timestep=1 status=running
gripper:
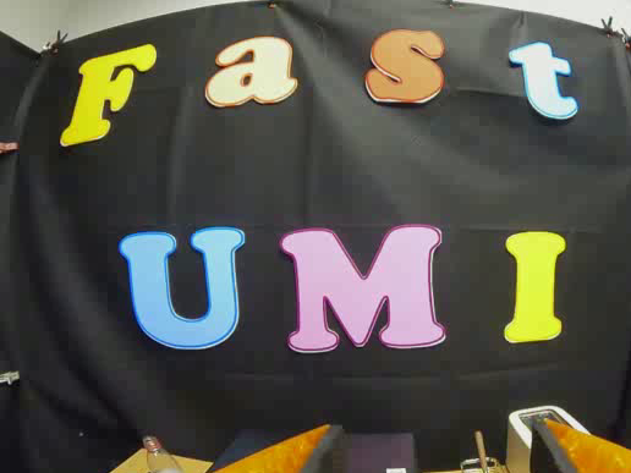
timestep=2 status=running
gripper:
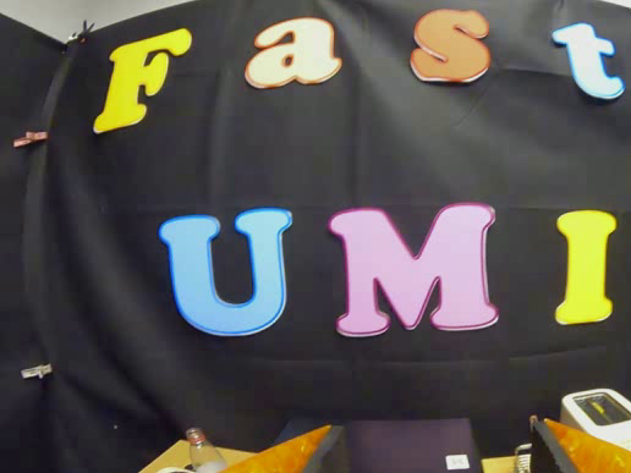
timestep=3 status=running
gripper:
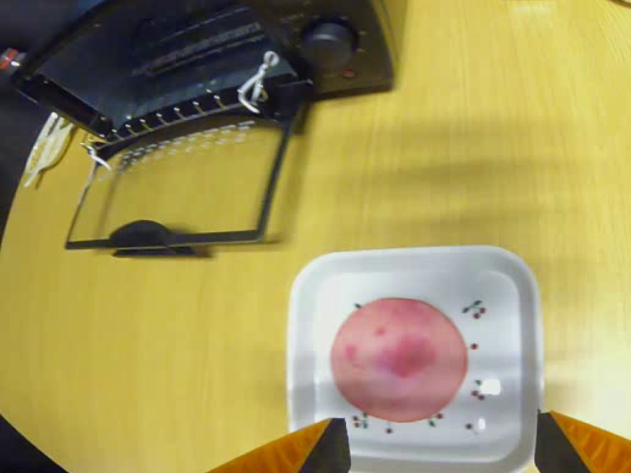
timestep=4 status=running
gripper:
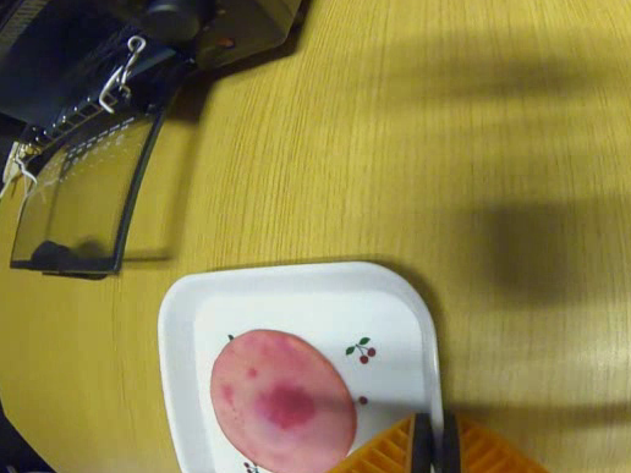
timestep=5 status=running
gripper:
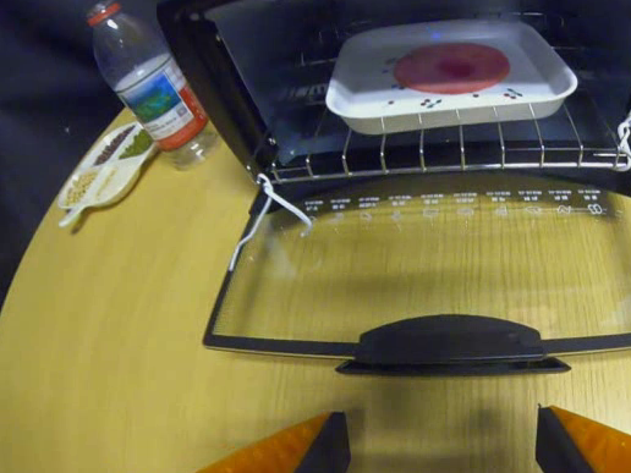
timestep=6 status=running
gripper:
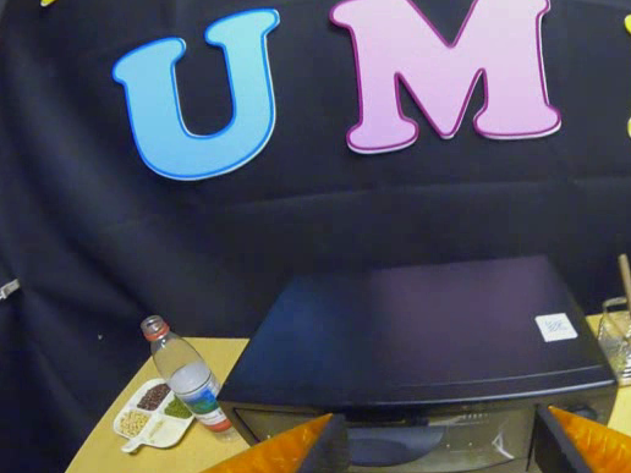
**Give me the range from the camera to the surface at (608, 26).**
46.4 cm

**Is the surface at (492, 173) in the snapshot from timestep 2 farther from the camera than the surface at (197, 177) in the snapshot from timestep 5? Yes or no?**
Yes

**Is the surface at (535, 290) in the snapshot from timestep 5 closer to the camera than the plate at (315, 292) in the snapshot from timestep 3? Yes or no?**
Yes

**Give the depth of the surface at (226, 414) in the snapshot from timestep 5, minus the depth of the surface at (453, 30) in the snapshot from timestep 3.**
-10.8 cm

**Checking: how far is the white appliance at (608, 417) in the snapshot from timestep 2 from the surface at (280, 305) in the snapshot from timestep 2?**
72.1 cm

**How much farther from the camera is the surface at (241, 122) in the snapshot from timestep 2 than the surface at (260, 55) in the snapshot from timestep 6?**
27.0 cm

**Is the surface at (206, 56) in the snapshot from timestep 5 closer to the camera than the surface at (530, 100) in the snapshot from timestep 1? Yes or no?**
Yes

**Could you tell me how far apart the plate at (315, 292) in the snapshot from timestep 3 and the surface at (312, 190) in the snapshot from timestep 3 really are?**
8.5 cm

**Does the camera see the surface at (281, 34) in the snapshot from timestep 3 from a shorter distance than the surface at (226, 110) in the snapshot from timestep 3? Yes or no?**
Yes

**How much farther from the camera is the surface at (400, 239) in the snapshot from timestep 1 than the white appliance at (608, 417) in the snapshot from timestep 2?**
32.5 cm

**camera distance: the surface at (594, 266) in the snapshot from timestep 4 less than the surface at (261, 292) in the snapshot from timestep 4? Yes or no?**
Yes

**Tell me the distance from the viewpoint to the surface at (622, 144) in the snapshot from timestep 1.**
79.6 cm

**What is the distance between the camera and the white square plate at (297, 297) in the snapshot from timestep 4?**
15.9 cm

